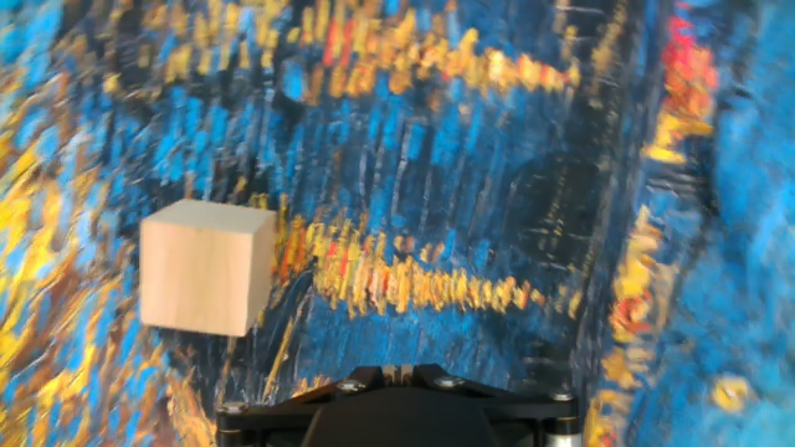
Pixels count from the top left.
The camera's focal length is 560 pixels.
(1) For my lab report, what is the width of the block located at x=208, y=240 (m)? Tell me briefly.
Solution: Around 0.078 m, I'd say.
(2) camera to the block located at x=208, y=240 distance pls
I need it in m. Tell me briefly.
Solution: 0.303 m or so.
